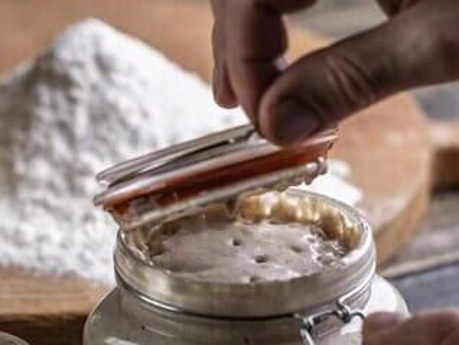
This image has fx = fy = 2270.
At what distance from the camera does the jar lid seen at <208, 173> appear? Use a full sentence.
=> The camera depth at the jar lid seen at <208, 173> is 788 mm.
How much extra distance from the camera does the pile of white flour seen at <59, 150> have compared with the surface at <240, 15>? Use a full sentence.
=> The difference in camera distance, the pile of white flour seen at <59, 150> minus the surface at <240, 15>, is 227 mm.
Distance of the surface at <123, 132> from the lens? Use a full sentence.
=> The distance from the camera to the surface at <123, 132> is 1028 mm.
distance from camera to the surface at <20, 319>? Use a full sentence.
=> The distance from the camera to the surface at <20, 319> is 927 mm.
I'm wondering how far the surface at <65, 65> is from the surface at <123, 132>. Use a full sentence.
=> Going straight from the surface at <123, 132> to the surface at <65, 65> covers 43 mm.
Are the camera and the surface at <65, 65> separated by more than 2000 mm?
=> No.
What is the true 3D distance from the jar lid seen at <208, 173> to the pile of white flour seen at <59, 150>? Use a full sentence.
=> The distance of the jar lid seen at <208, 173> from the pile of white flour seen at <59, 150> is about 245 mm.
I'd like to know the distance between the surface at <240, 15> and the surface at <20, 319>. Use a full sentence.
=> The straight-line distance between the surface at <240, 15> and the surface at <20, 319> is 186 mm.
